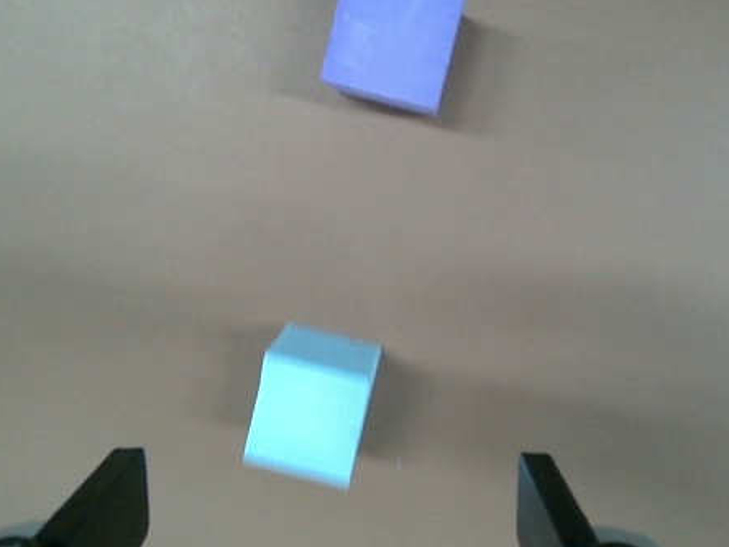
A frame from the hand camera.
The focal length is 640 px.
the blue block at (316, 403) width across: 56 mm
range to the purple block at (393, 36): 316 mm
